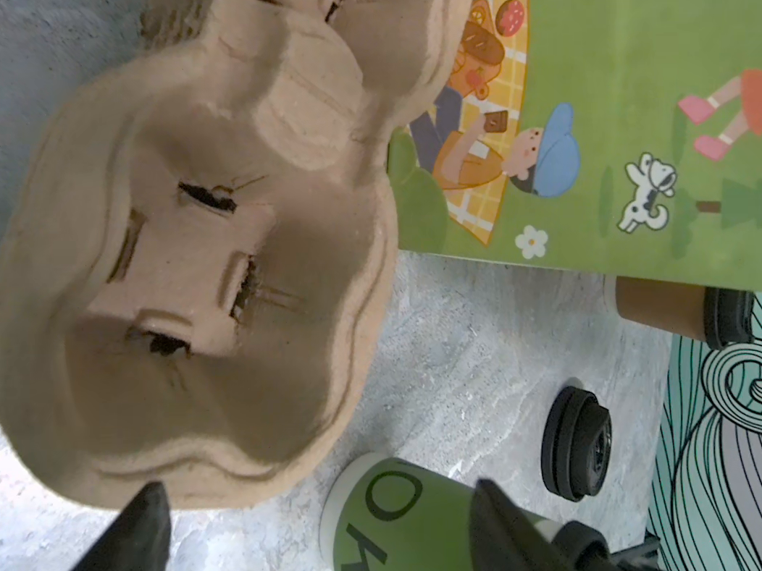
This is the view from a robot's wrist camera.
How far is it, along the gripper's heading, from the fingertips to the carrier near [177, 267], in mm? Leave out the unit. 74
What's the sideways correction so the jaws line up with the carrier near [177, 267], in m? left: 0.04
